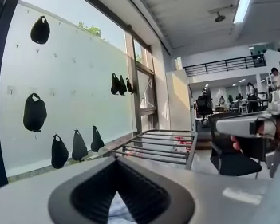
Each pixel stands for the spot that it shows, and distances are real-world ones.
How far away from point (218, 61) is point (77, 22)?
864.6 cm

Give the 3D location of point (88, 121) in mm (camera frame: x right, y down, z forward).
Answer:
(-477, 98, 1065)

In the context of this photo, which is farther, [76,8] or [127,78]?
[127,78]

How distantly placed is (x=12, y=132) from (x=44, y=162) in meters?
0.31

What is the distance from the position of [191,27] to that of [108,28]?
2153mm

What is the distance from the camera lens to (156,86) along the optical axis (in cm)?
264.1

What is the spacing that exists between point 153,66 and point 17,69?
8.266 feet

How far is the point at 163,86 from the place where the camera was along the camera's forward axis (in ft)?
8.42

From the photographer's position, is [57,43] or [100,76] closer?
[57,43]

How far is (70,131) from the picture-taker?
0.88 meters

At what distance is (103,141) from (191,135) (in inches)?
33.48

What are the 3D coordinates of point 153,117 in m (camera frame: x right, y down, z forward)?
(0.299, 0.123, 2.679)

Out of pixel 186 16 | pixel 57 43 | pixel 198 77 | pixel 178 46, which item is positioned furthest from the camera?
pixel 198 77

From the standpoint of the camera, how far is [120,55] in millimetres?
1618

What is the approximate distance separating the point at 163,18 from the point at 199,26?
978mm

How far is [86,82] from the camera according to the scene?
3.415 feet

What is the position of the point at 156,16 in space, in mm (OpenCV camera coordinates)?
(395, -1845, 1962)

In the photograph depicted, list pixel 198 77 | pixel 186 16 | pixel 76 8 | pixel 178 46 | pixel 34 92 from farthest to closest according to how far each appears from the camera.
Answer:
pixel 198 77, pixel 178 46, pixel 186 16, pixel 76 8, pixel 34 92

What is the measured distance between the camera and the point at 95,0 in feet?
3.49

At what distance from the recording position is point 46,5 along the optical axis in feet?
1.92

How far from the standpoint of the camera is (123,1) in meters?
1.22

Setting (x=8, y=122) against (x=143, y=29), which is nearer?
(x=8, y=122)

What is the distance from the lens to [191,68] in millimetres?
7657
